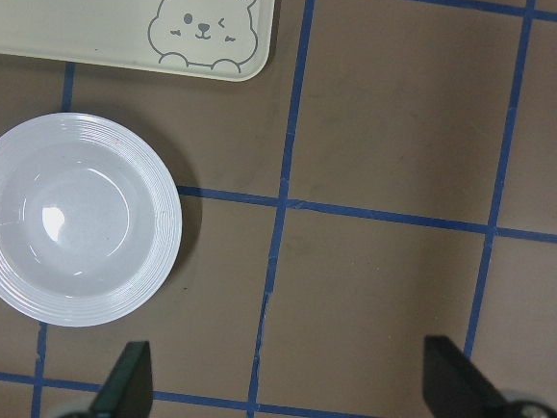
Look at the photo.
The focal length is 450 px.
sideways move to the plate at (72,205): left 21 centimeters
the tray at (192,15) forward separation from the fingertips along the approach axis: 34 centimeters
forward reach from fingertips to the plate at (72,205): 32 centimeters
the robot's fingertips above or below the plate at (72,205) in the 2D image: below
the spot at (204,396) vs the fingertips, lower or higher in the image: lower
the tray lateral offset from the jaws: left 7 centimeters
